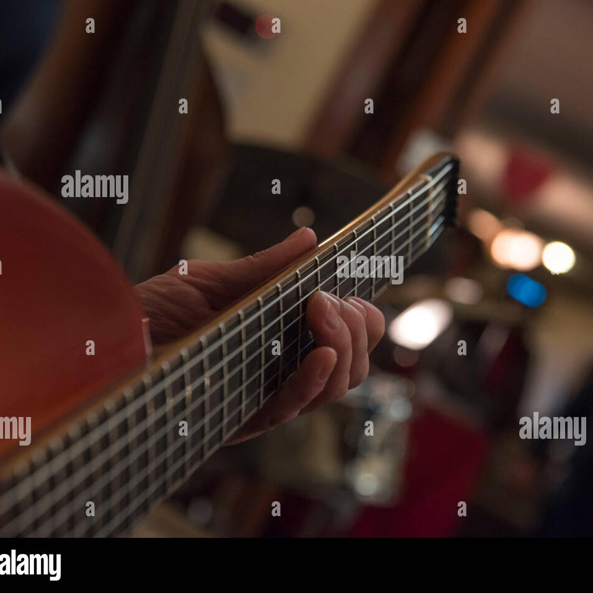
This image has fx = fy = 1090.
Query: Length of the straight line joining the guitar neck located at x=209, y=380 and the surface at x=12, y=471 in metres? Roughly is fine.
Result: around 0.14m
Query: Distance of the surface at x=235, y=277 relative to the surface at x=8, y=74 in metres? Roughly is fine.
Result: around 0.24m
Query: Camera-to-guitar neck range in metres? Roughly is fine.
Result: around 0.65m
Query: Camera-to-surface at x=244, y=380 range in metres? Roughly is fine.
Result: around 0.68m
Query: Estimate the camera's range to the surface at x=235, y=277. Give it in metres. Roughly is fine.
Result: around 0.79m
